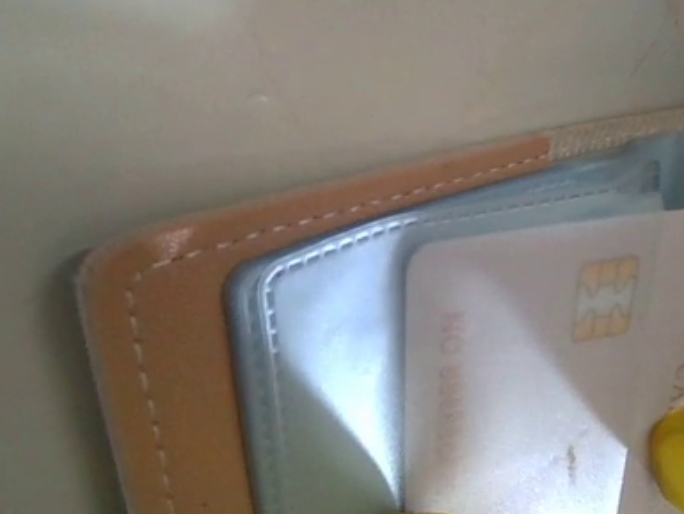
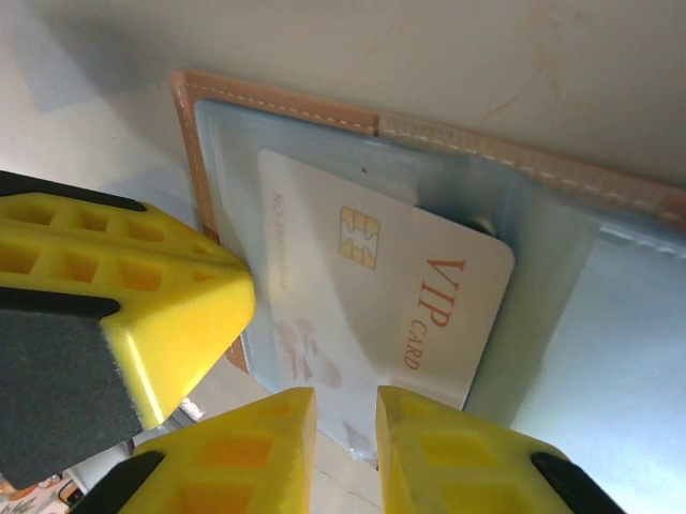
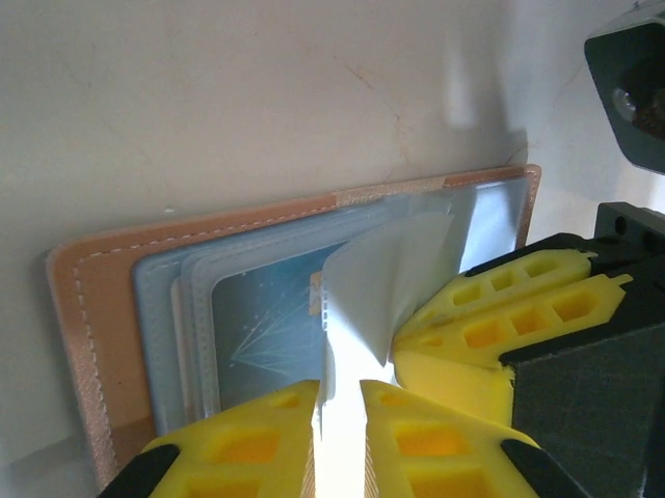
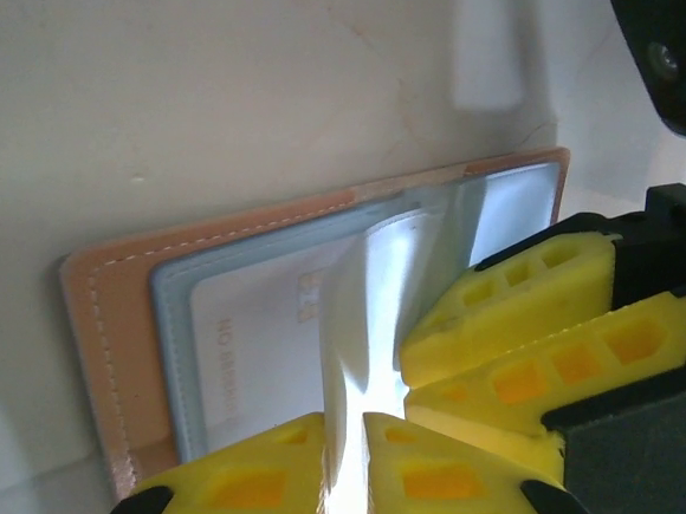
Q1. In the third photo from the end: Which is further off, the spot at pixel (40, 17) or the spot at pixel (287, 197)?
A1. the spot at pixel (40, 17)

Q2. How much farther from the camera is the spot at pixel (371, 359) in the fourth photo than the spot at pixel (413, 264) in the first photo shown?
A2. 5.1 cm

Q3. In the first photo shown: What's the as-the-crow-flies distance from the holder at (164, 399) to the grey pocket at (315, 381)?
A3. 1.6 cm

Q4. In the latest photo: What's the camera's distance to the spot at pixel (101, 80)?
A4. 6.8 cm

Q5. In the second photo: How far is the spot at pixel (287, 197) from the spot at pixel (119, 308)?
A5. 4.1 cm

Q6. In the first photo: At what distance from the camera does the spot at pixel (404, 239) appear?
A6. 7.6 cm

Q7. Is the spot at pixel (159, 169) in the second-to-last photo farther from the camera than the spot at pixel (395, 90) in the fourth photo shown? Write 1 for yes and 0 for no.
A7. 0

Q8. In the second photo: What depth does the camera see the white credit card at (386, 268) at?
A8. 8.4 cm

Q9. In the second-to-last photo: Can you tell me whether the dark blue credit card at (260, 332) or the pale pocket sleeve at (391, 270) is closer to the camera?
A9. the dark blue credit card

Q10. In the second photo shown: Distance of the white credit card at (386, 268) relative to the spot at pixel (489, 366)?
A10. 2.7 cm

